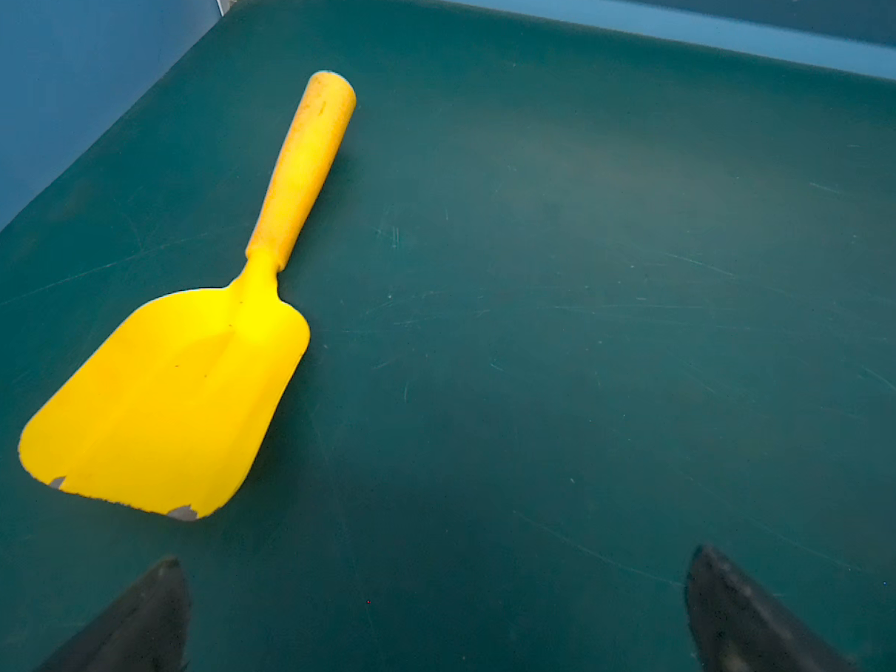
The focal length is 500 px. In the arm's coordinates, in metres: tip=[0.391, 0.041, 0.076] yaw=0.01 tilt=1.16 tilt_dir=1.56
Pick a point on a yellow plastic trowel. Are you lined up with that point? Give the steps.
Yellow plastic trowel: at (148, 433)
Where the gripper would land, going straight down: (416, 621)
Error right in the image ≈ -0.084 m
Error up in the image ≈ 0.043 m
Image right, in the arm's axes = (cos(yaw), sin(yaw)) = (cos(0.01), sin(0.01)) = (1.000, 0.010)
Image up, in the arm's axes = (-sin(yaw), cos(yaw)) = (-0.010, 1.000)
Move = error right × image right + error up × image up = -0.084 × (1.000, 0.010) + 0.043 × (-0.010, 1.000) = (-0.084, 0.042) m
New position = tip + move = (0.391, 0.041) + (-0.084, 0.042) = (0.307, 0.083) m
Length of the move = √((-0.084)² + 0.042²) = 0.094 m
Lined up (within 0.02 m)? 0.094 ≥ 0.02, so no
